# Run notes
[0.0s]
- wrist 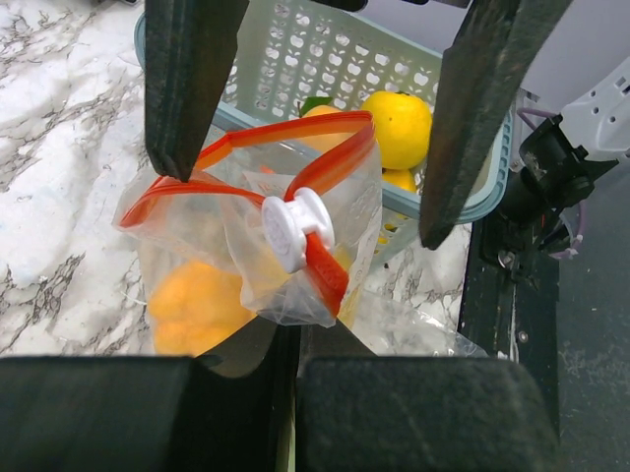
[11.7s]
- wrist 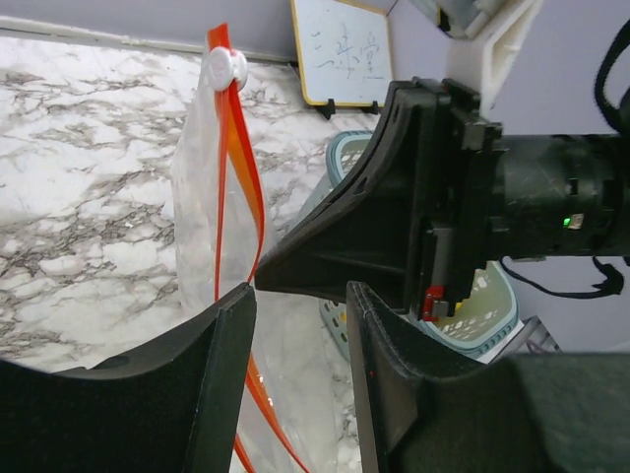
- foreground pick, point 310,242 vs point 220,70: Point 220,70
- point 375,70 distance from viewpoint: 87.5 centimeters
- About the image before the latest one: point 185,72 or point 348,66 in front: Point 185,72
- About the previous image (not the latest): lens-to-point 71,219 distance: 36.6 centimeters
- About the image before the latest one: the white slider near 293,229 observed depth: 7.8 centimeters
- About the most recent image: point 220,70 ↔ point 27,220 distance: 35.8 centimeters
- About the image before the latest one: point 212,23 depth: 8.8 centimeters
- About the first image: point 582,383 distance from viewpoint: 43.1 centimeters
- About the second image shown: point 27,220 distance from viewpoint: 39.7 centimeters
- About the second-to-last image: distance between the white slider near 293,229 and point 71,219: 37.0 centimeters
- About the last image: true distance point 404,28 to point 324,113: 32.1 centimeters
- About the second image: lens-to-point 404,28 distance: 88.6 centimeters
